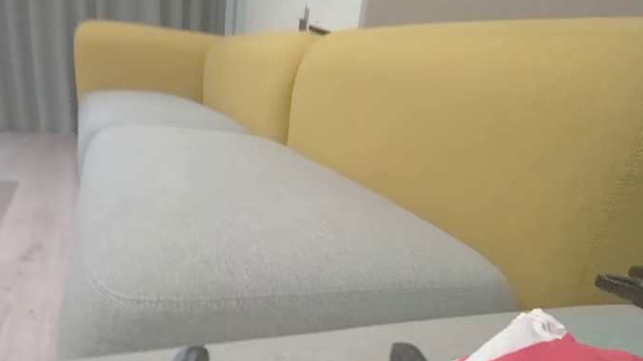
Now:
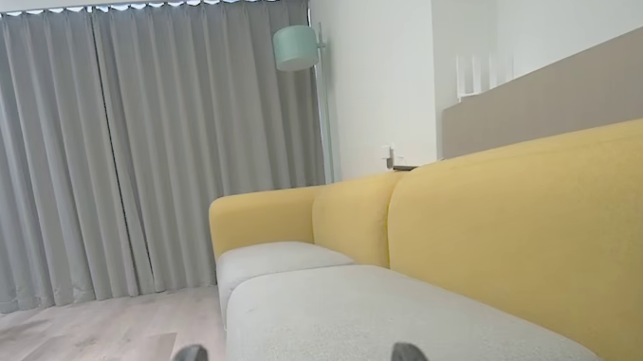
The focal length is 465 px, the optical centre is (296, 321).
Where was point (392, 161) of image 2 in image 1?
[306, 22]
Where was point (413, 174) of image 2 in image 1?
[331, 40]
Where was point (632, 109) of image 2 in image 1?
[581, 14]
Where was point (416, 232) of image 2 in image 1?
[324, 108]
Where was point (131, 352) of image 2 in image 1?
out of view
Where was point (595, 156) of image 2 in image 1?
[551, 47]
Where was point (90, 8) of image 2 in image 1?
out of view
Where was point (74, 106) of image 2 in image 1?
out of view
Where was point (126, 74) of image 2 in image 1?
out of view
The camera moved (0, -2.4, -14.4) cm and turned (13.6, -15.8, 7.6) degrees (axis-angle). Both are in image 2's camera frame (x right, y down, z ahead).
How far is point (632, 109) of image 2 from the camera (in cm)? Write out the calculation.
In image 1: (581, 14)
Lens distortion: too large to triangulate
Estimated depth ≈ 99.3 cm
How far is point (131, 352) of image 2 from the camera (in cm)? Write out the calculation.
In image 1: out of view, so can't triangulate
Estimated depth ≈ 210.8 cm
